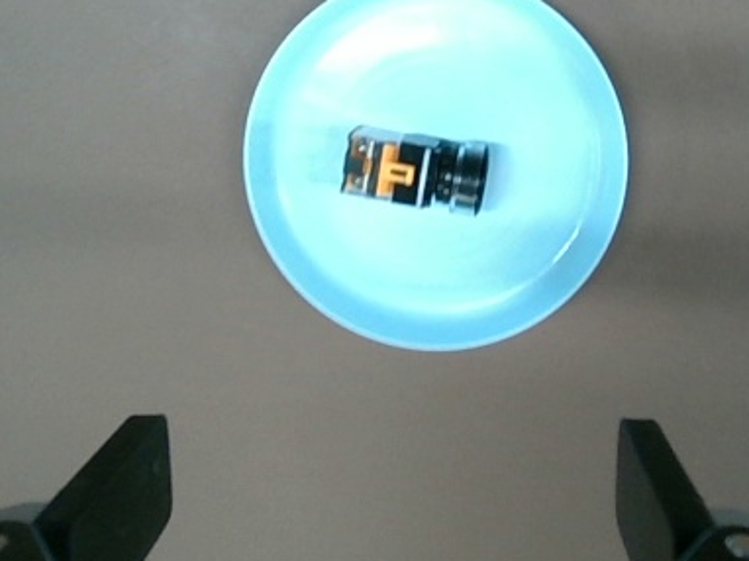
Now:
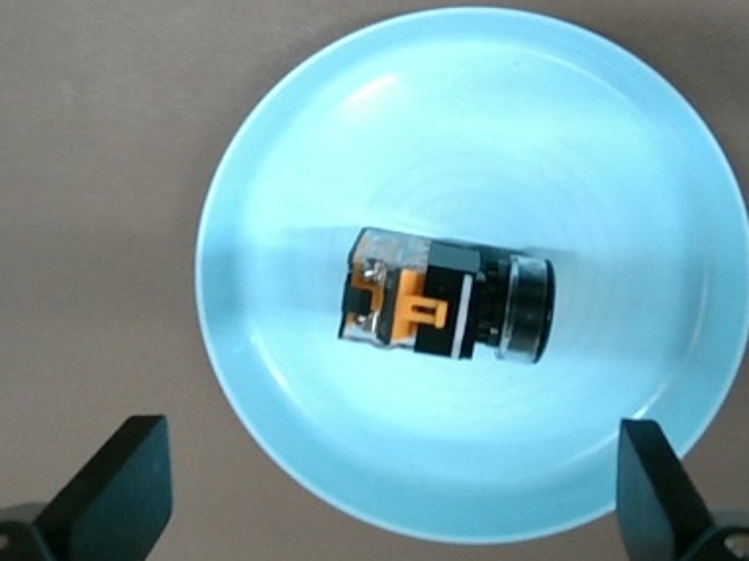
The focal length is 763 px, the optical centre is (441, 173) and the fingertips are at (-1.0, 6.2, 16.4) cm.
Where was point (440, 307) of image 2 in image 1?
[409, 170]
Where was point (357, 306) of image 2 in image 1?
[353, 170]
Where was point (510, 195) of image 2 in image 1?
[463, 102]
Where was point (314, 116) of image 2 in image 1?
[327, 45]
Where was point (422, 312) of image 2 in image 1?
[397, 174]
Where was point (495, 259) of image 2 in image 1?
[449, 144]
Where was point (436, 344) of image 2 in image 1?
[406, 196]
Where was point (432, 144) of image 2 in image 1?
[409, 65]
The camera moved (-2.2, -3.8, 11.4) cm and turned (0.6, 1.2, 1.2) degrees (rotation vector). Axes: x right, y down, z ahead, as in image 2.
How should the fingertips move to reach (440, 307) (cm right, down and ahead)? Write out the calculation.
In image 1: (409, 170)
Lens distortion: small
Corrected for the turn = (409, 170) rotated by (-0.6, -1.2, -1.2) degrees = (393, 179)
Disparity in y = 179 − 307 = -128 px
Pixels from centre = 179 − 173 = 6 px
Depth = (focal length × move down − pixels from centre × move ahead) ÷ disparity = (763 × (-3.8) − 6 × 11.4) ÷ (-128) = (-2899.4 − 68.4) ÷ (-128) = -2967.8 ÷ (-128) = 23.2 cm
Right of the camera = (x − centre x) × depth ÷ focal length = (440 − 441) × 23.2 ÷ 763 = 0.0 cm
Down from the camera = (y − centre y) × depth ÷ focal length = (307 − 173) × 23.2 ÷ 763 = 4.1 cm
From the fingertips = (right, down, depth) − fingertips = (0.0, 4.1, 23.2) − (-1.0, 6.2, 16.4) = (1.0, -2.1, 6.8) cm
Would the fingertips close on that exact spot? no
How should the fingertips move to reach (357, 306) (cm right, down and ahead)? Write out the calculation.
In image 1: (353, 170)
Lens distortion: small
Corrected for the turn = (353, 170) rotated by (-0.6, -1.2, -1.2) degrees = (337, 180)
Disparity in y = 180 − 306 = -126 px
Pixels from centre = 180 − 173 = 7 px
Depth = (focal length × move down − pixels from centre × move ahead) ÷ disparity = (763 × (-3.8) − 7 × 11.4) ÷ (-126) = (-2899.4 − 79.8) ÷ (-126) = -2979.2 ÷ (-126) = 23.6 cm
Right of the camera = (x − centre x) × depth ÷ focal length = (357 − 441) × 23.6 ÷ 763 = -2.6 cm
Down from the camera = (y − centre y) × depth ÷ focal length = (306 − 173) × 23.6 ÷ 763 = 4.1 cm
From the fingertips = (right, down, depth) − fingertips = (-2.6, 4.1, 23.6) − (-1.0, 6.2, 16.4) = (-1.6, -2.1, 7.2) cm
Would the fingertips close on that exact spot? no
